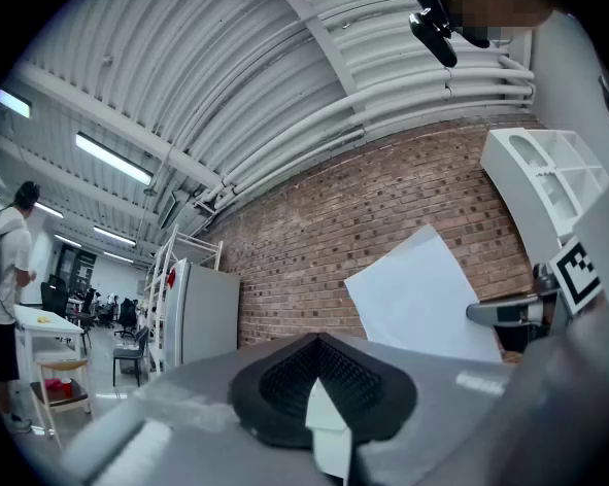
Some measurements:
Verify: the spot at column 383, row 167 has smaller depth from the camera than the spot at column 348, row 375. no
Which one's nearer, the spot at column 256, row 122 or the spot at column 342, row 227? The spot at column 342, row 227, I think.
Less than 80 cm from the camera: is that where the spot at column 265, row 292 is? no
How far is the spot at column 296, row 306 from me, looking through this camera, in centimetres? 104.6 cm or so.
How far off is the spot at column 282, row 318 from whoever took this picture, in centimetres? Its depth is about 107.1 cm.
